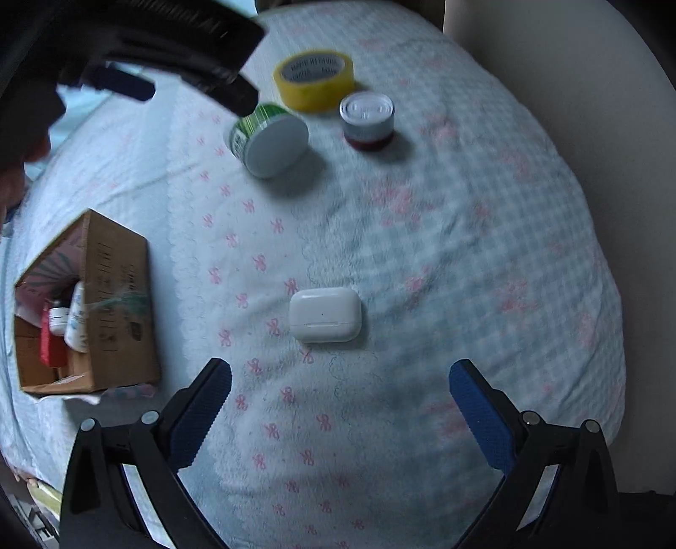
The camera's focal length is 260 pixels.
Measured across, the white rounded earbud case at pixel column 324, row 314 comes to 5.8 cm.
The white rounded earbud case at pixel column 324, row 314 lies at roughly 19.6 cm from the camera.
